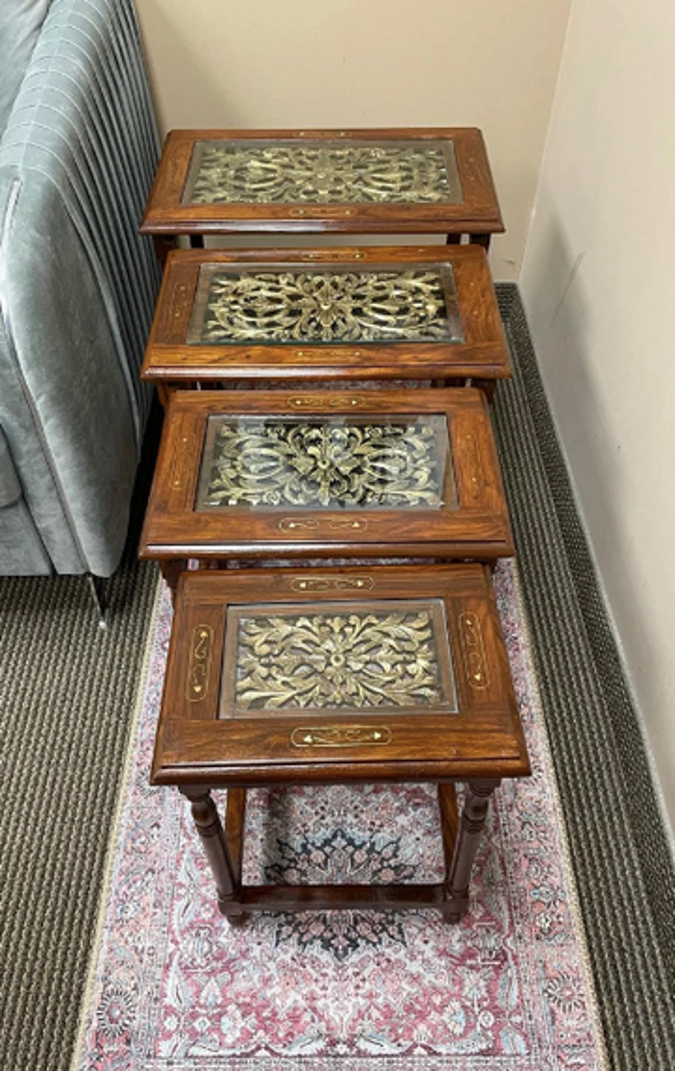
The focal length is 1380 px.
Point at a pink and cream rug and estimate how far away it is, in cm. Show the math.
Pixel: (338, 953)
Edge pixels: (98, 942), (578, 920)
Size in pixels = sqrt((578 - 98)**2 + (942 - 920)**2) = 481 px
Actual size ~ 57.6 cm
Depth = focal length * actual size / size in pixels = 1380 * 57.6 / 481 = 165.3 cm
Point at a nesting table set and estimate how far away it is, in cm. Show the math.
Pixel: (332, 490)
Edge pixels: (321, 135), (344, 906)
Size in pixels = sqrt((344 - 321)**2 + (906 - 135)**2) = 771 px
Actual size ~ 92.9 cm
Depth = focal length * actual size / size in pixels = 1380 * 92.9 / 771 = 166.3 cm
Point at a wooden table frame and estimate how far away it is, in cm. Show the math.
Pixel: (325, 527)
Edge pixels: (152, 494), (501, 482)
Size in pixels = sqrt((501 - 152)**2 + (494 - 482)**2) = 349 px
Actual size ~ 40.7 cm
Depth = focal length * actual size / size in pixels = 1380 * 40.7 / 349 = 160.9 cm
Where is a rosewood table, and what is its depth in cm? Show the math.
Pixel: (336, 708)
Edge pixels: (164, 708), (516, 708)
Size in pixels = 516 - 164 = 352 px
Actual size ~ 38.0 cm
Depth = focal length * actual size / size in pixels = 1380 * 38.0 / 352 = 149.0 cm
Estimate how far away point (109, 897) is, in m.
1.715
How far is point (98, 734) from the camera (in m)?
1.869
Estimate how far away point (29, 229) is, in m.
1.654
